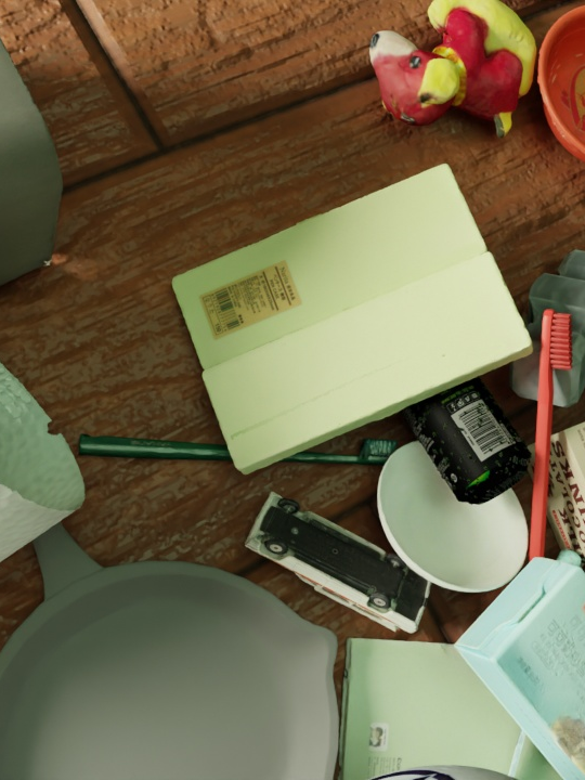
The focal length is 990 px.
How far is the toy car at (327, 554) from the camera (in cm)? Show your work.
Opposite edges: (255, 520), (423, 612)
Physical size ≈ 11.3 cm
Size in pixels = √((423 − 255)² + (612 − 520)²) = 192 px
Distance = focal length × physical size ÷ size in pixels = 990 × 11.3 ÷ 192 = 58.3 cm
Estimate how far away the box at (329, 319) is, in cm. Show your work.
Opposite edges: (202, 381), (493, 256)
Physical size ≈ 18.7 cm
Size in pixels = √((493 − 202)² + (381 − 256)²) = 317 px
Distance = focal length × physical size ÷ size in pixels = 990 × 18.7 ÷ 317 = 58.4 cm
